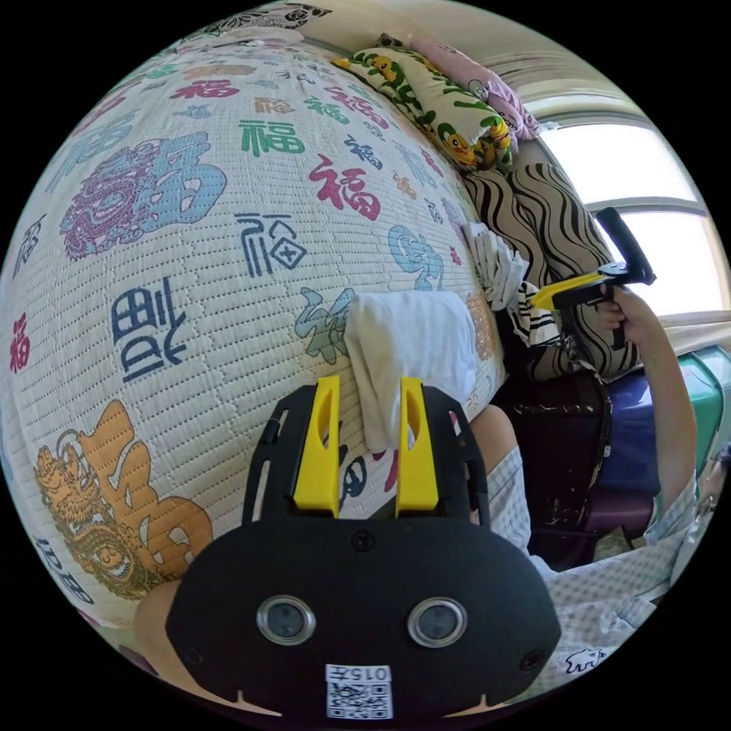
Compare the depth of pixel (413, 235) and pixel (497, 317); which is closer to the camera?
pixel (413, 235)
What's the distance to pixel (424, 541) from the camera position?
approximately 0.045 metres
Camera-wise, pixel (215, 300) or pixel (296, 263), which is closer?
pixel (215, 300)
How far from the camera would you say pixel (215, 421) is?
approximately 0.157 metres
Distance of pixel (406, 192) from the lens?
approximately 0.378 metres
